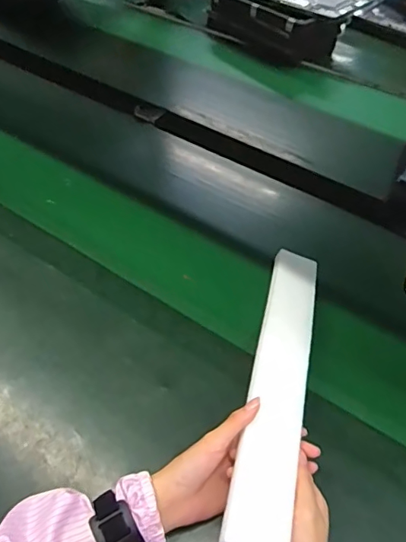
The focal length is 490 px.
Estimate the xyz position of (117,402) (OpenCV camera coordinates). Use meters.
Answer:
(-0.095, 0.145, 0.538)

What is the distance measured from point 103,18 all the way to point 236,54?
0.319 meters

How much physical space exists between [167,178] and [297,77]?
0.391 meters

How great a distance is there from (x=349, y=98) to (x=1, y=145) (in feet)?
2.201

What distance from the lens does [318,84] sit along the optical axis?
1.029 meters

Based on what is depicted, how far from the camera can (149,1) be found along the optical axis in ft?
4.065

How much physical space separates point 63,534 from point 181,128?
2.298 ft

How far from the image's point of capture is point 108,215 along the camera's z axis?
0.728 m

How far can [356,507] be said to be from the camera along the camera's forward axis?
0.492 meters

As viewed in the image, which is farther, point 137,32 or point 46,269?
point 137,32

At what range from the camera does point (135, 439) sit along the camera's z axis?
0.512 meters

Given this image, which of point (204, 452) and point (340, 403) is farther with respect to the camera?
point (340, 403)

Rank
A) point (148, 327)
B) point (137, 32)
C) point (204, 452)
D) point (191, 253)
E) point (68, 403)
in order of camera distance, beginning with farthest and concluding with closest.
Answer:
point (137, 32) > point (191, 253) > point (148, 327) > point (68, 403) > point (204, 452)

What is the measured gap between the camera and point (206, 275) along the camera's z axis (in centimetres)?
66.7

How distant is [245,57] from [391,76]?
32.1 centimetres

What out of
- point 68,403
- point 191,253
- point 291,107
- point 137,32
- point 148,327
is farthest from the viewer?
point 137,32

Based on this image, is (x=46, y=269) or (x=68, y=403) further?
(x=46, y=269)

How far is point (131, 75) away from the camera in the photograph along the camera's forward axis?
108.9cm

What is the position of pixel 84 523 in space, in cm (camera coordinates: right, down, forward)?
(-10.2, 21.6, 41.5)

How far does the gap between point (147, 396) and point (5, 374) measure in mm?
163

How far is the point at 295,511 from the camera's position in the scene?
0.412 m

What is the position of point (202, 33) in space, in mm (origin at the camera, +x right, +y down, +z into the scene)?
(-1, -556, 1165)

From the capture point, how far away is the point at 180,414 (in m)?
0.530
